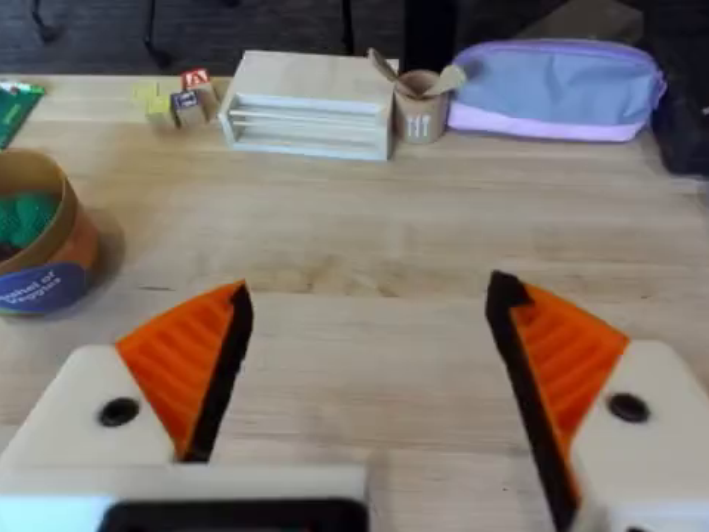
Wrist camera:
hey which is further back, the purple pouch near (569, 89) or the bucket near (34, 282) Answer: Of the purple pouch near (569, 89) and the bucket near (34, 282), the one farther from the camera is the purple pouch.
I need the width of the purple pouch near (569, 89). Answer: A gripper closing on the purple pouch near (569, 89) needs an opening of about 10.7 centimeters.
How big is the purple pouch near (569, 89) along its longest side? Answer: At full length, the purple pouch near (569, 89) measures close to 22.3 centimeters.
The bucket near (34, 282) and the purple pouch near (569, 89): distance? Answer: As the crow flies, the bucket near (34, 282) to the purple pouch near (569, 89) is 56.7 centimeters.
